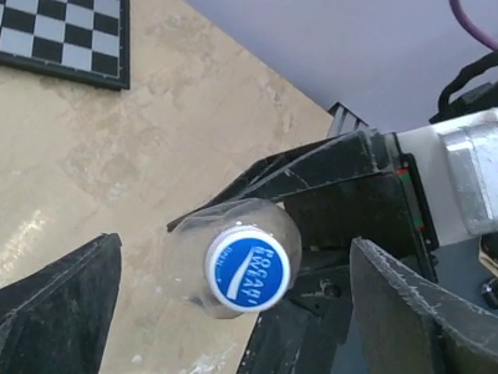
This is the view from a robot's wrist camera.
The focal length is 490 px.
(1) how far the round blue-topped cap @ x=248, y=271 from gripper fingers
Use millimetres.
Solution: roughly 27 mm
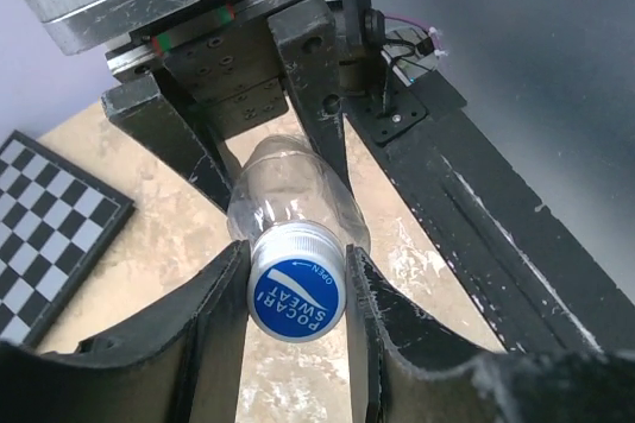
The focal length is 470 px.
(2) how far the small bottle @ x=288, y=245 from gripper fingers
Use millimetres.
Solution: roughly 16 mm
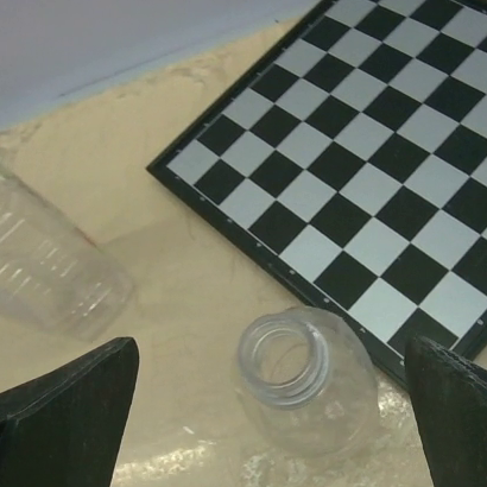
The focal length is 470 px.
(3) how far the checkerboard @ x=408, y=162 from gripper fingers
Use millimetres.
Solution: roughly 275 mm
